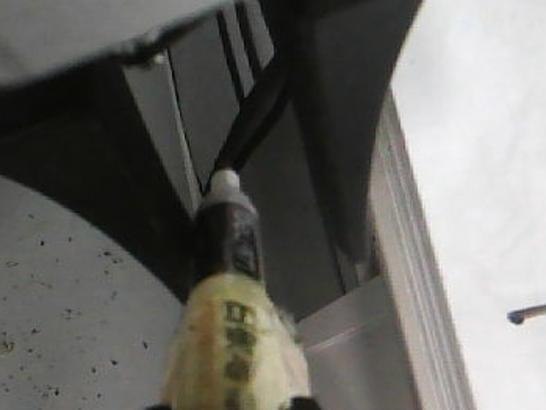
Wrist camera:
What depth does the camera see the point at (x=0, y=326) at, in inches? 39.4
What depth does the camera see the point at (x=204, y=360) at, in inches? 4.8
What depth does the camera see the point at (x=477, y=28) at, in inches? 10.8
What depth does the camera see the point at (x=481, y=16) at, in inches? 10.8
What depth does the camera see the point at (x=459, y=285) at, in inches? 10.5
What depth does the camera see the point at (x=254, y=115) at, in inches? 20.9
